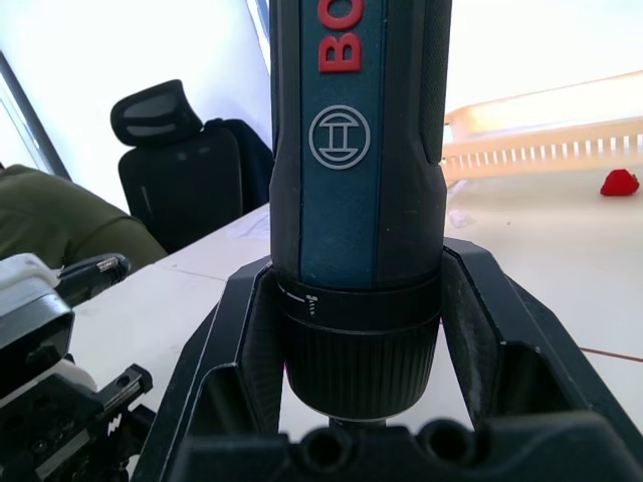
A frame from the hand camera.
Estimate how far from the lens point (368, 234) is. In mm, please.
Close to 72 mm.
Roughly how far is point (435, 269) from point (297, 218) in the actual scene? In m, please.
The distance is about 0.030 m.
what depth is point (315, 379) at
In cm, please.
8.5 cm or so.
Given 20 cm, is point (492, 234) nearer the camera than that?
no
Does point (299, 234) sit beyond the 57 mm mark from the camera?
yes
